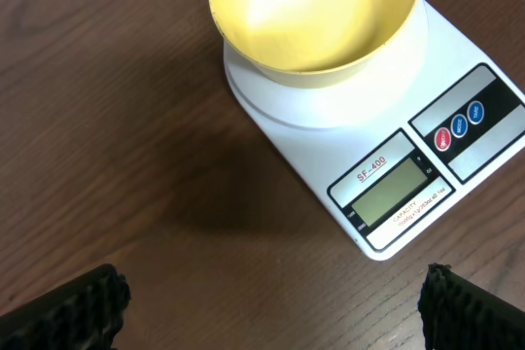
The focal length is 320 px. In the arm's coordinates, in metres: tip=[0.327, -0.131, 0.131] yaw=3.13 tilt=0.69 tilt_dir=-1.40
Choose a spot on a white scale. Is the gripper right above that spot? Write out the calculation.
White scale: at (396, 137)
Spot straight below the gripper: (302, 262)
Error right in the picture ~ 0.065 m
Error up in the picture ~ 0.084 m
Picture right, in the arm's axes = (cos(yaw), sin(yaw)) = (cos(3.13), sin(3.13)) = (-1.000, 0.012)
Picture up, in the arm's axes = (-sin(yaw), cos(yaw)) = (-0.012, -1.000)
Move = error right * picture right + error up * picture up = 0.065 * (-1.000, 0.012) + 0.084 * (-0.012, -1.000) = (-0.066, -0.083) m
Target = tip + move = (0.327, -0.131) + (-0.066, -0.083) = (0.261, -0.214) m
Distance to move = sqrt((-0.066)**2 + (-0.083)**2) = 0.106 m
Lined up (within 0.02 m)? 0.106 >= 0.02, so no
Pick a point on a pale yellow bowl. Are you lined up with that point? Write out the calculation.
Pale yellow bowl: at (309, 40)
Spot straight below the gripper: (302, 262)
Error right in the picture ~ 0.008 m
Error up in the picture ~ 0.148 m
Picture right, in the arm's axes = (cos(yaw), sin(yaw)) = (cos(3.13), sin(3.13)) = (-1.000, 0.012)
Picture up, in the arm's axes = (-sin(yaw), cos(yaw)) = (-0.012, -1.000)
Move = error right * picture right + error up * picture up = 0.008 * (-1.000, 0.012) + 0.148 * (-0.012, -1.000) = (-0.010, -0.148) m
Target = tip + move = (0.327, -0.131) + (-0.010, -0.148) = (0.317, -0.279) m
Distance to move = sqrt((-0.010)**2 + (-0.148)**2) = 0.148 m
Lined up (within 0.02 m)? 0.148 >= 0.02, so no
